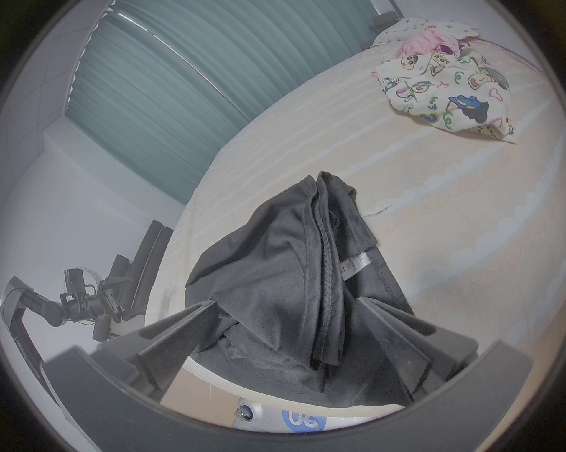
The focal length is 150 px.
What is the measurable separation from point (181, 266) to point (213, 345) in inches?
12.45

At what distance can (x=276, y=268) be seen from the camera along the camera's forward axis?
148mm

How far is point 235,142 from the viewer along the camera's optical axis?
93.3 centimetres

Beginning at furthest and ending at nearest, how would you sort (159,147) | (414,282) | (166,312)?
(159,147) → (166,312) → (414,282)

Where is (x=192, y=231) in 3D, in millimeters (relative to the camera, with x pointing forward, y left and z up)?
(465, 300, -15)

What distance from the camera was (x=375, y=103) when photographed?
0.726 ft

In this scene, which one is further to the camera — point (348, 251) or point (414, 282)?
point (348, 251)

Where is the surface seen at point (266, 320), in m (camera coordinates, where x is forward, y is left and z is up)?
(0.116, 0.013, -0.079)

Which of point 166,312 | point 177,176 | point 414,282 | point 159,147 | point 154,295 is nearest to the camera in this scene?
point 414,282

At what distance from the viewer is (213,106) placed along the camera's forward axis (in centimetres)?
117.3

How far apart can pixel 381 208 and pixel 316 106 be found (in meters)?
0.431

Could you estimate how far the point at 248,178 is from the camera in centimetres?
38.2

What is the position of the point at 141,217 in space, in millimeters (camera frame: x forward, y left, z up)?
(1625, 1927, 125)

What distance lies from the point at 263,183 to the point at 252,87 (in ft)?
4.637

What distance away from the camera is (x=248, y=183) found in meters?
0.358

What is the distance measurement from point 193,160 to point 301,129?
181.3 cm

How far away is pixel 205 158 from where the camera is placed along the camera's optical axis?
1.631 meters

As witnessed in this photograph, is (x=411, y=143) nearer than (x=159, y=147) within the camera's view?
Yes

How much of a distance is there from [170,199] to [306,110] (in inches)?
92.44

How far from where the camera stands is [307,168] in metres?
0.241

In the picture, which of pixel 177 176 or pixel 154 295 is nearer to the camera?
pixel 154 295

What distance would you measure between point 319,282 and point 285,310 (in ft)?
0.129

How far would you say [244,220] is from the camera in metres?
0.279
